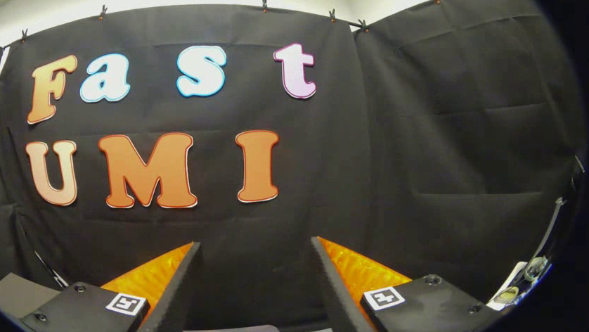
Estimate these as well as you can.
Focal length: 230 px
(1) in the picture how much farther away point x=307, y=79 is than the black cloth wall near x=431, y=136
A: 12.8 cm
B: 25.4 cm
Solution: A: 12.8 cm
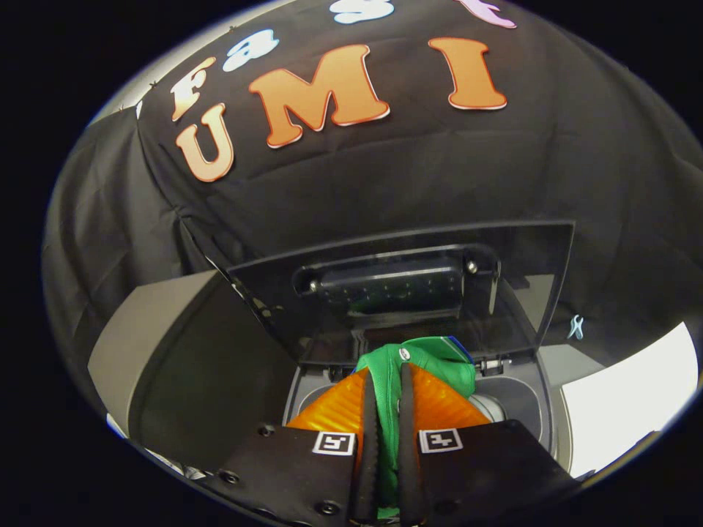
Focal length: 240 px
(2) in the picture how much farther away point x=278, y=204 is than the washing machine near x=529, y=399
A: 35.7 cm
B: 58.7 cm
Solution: B: 58.7 cm
